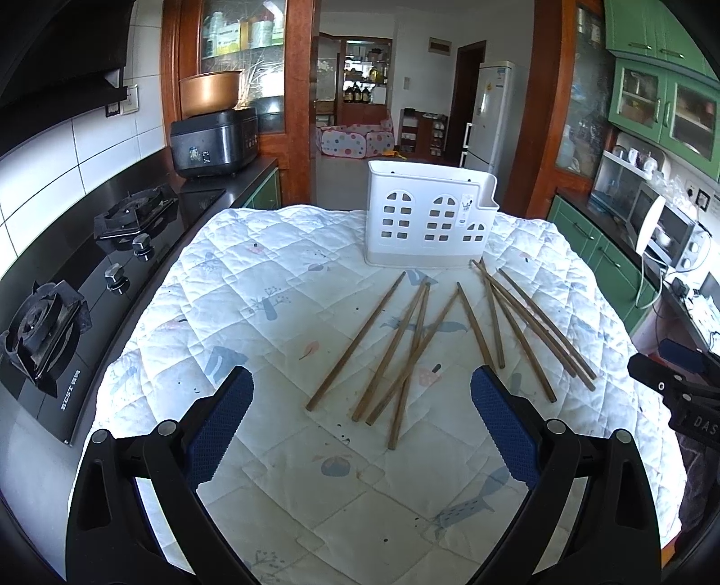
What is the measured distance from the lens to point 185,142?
67.9 centimetres

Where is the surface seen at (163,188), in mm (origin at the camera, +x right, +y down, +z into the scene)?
(-570, -293, 601)

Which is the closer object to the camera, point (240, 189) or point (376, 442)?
point (376, 442)

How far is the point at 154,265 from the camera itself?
41.6 cm

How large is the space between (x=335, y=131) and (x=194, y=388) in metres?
4.086

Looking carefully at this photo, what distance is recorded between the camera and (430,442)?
8.59 inches

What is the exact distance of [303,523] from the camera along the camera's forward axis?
0.157 m

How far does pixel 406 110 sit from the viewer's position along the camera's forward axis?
11.969 feet

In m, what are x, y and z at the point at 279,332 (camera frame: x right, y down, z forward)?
(-0.095, 0.048, 0.307)

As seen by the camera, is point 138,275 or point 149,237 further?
point 149,237

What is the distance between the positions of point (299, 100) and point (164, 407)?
3.559 ft

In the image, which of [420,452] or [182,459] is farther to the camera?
[420,452]

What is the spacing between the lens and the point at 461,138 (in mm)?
3502

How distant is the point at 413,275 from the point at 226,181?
2.326ft

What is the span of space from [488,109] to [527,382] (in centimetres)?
217.0

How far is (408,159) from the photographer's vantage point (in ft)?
12.688

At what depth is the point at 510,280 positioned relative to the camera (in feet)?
1.322

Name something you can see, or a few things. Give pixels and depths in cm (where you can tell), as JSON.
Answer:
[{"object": "black gas hob", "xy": [59, 310]}, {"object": "black cooker", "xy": [213, 140], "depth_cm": 69.9}, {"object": "white quilted cloth", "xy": [279, 315], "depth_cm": 32.6}, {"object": "white plastic utensil holder", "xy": [428, 221], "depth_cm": 36.7}]
